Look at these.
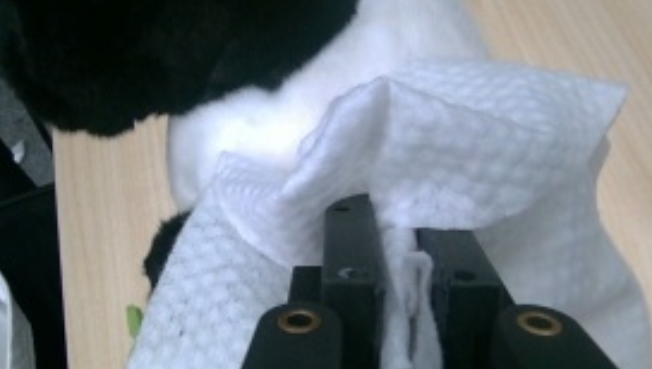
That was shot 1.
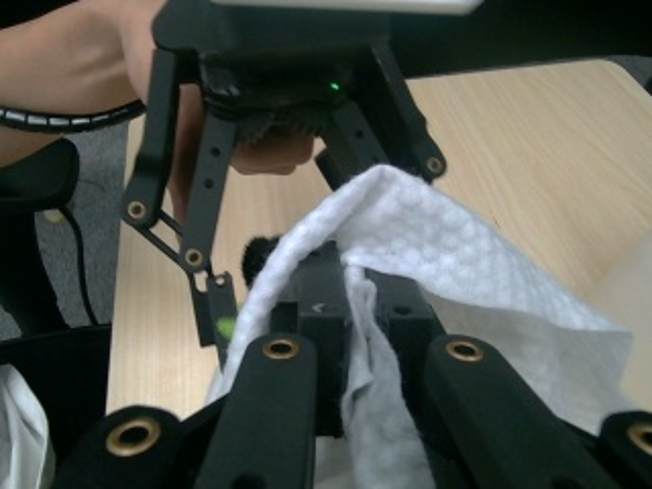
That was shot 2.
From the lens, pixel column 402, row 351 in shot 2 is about 8.0 cm away.
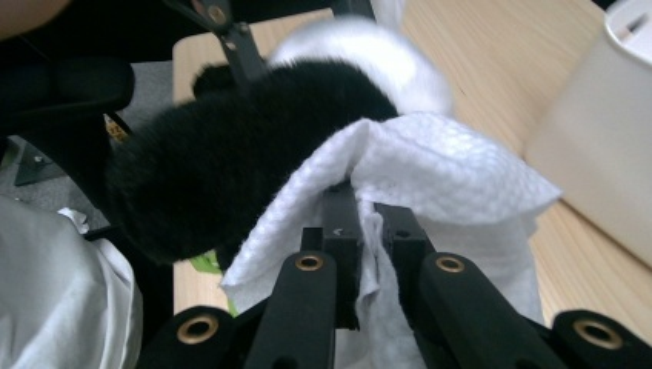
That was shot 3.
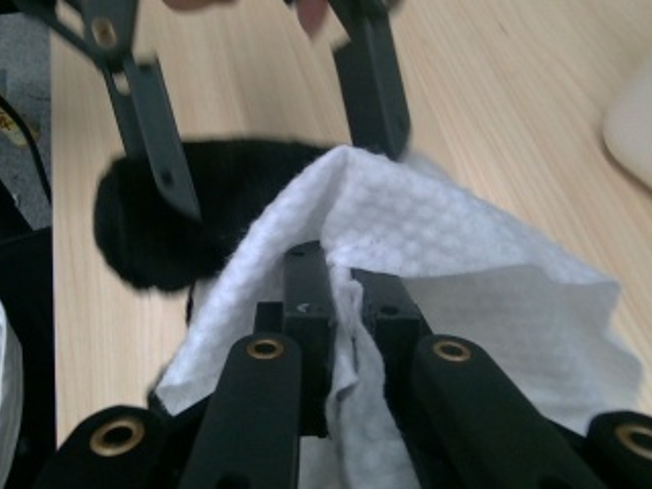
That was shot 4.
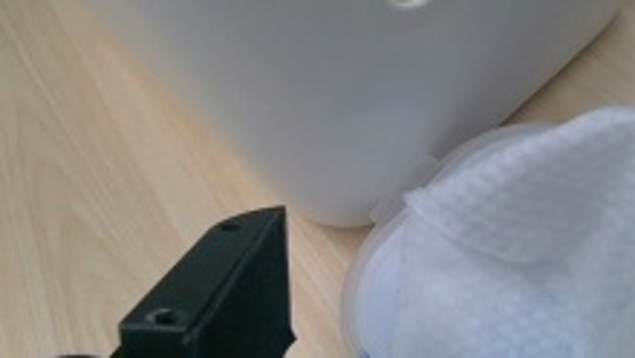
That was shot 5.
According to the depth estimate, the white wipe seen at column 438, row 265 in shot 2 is 10.0 cm from the camera.
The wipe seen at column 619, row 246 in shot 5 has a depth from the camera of 11.4 cm.
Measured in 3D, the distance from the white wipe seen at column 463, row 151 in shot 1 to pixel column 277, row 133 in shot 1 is 4.9 cm.
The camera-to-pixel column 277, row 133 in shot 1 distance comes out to 12.9 cm.
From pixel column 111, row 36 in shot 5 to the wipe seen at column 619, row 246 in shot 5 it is 30.0 cm.
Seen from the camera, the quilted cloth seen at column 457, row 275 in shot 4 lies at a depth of 10.2 cm.
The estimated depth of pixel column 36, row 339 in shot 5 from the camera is 25.1 cm.
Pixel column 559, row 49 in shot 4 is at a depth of 33.3 cm.
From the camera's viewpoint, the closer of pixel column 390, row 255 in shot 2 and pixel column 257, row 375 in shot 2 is pixel column 257, row 375 in shot 2.
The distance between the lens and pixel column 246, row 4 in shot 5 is 14.1 cm.
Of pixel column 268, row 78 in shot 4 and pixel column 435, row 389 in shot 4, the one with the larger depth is pixel column 268, row 78 in shot 4.
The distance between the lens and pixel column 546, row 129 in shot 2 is 50.1 cm.
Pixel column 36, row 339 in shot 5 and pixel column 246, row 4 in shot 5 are 17.1 cm apart.
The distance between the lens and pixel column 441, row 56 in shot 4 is 33.2 cm.
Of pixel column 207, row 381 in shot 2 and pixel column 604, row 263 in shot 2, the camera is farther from pixel column 604, row 263 in shot 2.
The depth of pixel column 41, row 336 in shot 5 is 25.1 cm.
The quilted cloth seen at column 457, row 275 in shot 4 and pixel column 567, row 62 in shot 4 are 29.9 cm apart.
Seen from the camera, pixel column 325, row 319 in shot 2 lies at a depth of 7.7 cm.
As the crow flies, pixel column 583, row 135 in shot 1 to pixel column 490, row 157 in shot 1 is 2.9 cm.
